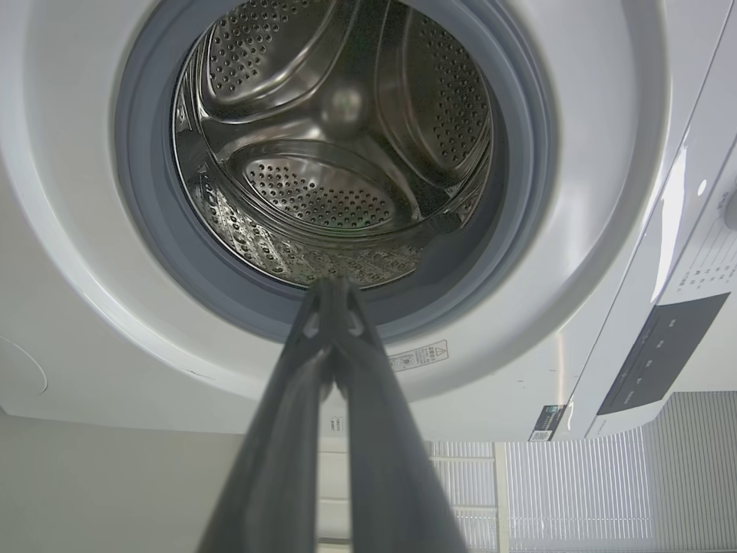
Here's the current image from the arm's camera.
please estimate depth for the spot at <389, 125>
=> roughly 635 mm
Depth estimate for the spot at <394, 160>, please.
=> roughly 678 mm
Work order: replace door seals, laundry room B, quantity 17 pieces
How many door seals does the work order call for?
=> The work order calls for 17 pieces.
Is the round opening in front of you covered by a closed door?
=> No, the opening is uncovered and the inside can be seen.
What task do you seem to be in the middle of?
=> I seem to be reaching toward an open washing machine, perhaps to load or unload laundry.
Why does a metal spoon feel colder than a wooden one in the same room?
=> Metal conducts heat away from your hand faster than wood does.
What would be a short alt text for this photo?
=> Gripper facing an open front-loading washer
